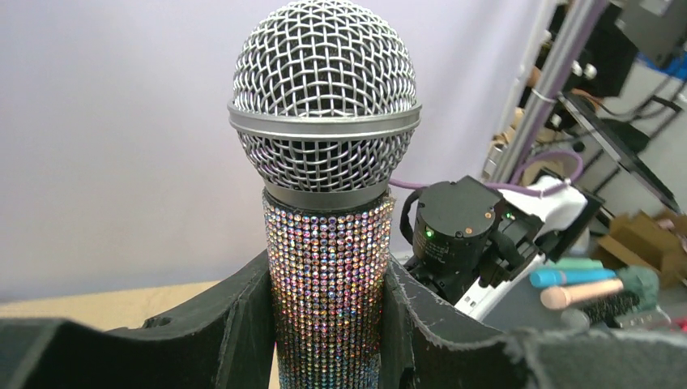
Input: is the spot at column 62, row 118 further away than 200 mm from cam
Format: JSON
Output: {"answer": true}
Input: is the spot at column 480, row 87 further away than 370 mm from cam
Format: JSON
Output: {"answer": true}
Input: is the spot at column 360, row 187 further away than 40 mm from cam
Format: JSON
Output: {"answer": true}
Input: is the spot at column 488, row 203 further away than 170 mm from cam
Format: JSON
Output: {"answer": true}
